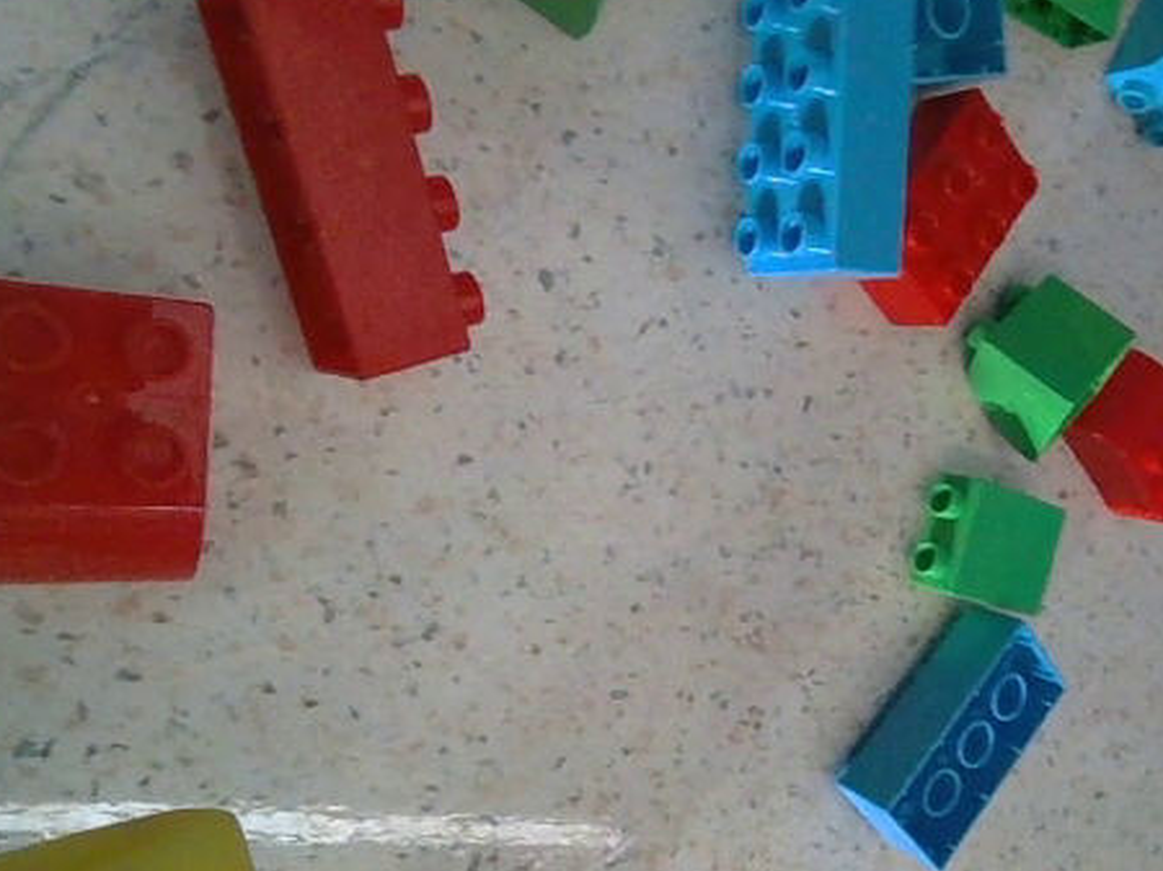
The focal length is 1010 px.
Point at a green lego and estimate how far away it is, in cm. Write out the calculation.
Pixel: (985, 549)
Edge pixels: (969, 602), (1004, 485)
Span in pixels = √((1004 − 969)² + (602 − 485)²) = 122 px
Actual span ≈ 3.2 cm
Distance from the camera = focal length × actual span ÷ span in pixels = 1010 × 3.2 ÷ 122 = 26.5 cm
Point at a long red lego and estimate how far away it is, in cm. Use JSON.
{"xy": [298, 9], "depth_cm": 14.3}
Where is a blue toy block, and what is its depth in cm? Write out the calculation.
Pixel: (929, 763)
Edge pixels: (882, 832), (1024, 626)
Span in pixels = √((1024 − 882)² + (832 − 626)²) = 250 px
Actual span ≈ 6.6 cm
Distance from the camera = focal length × actual span ÷ span in pixels = 1010 × 6.6 ÷ 250 = 26.7 cm
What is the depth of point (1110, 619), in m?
0.329
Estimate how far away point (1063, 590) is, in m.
0.313
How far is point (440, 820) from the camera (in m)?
0.208
